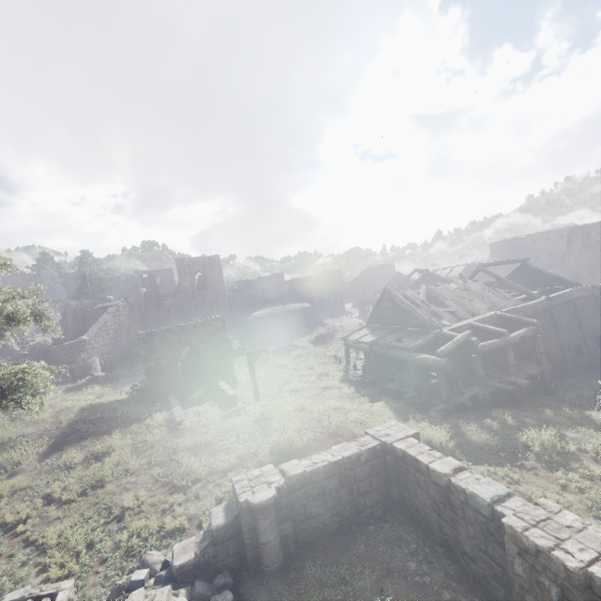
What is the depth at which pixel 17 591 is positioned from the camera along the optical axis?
7113mm

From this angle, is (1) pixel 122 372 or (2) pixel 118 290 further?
(2) pixel 118 290

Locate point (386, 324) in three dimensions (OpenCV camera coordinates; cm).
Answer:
(688, 192, 2405)

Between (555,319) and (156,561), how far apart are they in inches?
1015

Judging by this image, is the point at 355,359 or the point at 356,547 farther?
the point at 355,359

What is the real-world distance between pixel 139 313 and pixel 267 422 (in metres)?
30.0

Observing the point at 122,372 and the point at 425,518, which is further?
the point at 122,372

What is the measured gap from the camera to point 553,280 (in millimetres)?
24641

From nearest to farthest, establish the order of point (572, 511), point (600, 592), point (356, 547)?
1. point (600, 592)
2. point (356, 547)
3. point (572, 511)

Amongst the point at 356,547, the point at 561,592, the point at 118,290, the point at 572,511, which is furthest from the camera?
the point at 118,290

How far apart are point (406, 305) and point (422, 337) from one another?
2729 mm

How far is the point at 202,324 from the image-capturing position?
22.5m

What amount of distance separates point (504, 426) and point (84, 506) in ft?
56.6

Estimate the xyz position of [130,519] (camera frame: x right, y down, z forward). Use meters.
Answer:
(-5.75, 7.44, 10.20)

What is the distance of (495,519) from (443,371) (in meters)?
9.89

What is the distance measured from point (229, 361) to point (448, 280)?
27.4 metres

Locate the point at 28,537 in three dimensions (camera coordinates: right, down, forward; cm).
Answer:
(-875, 763, 967)

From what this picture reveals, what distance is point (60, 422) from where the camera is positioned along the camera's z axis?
17.1 metres

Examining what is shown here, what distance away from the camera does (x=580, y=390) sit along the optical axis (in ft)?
57.8

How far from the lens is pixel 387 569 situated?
25.2ft

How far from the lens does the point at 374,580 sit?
7.45 meters

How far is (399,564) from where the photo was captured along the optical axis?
7770 millimetres

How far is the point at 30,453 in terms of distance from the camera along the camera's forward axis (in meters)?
14.6
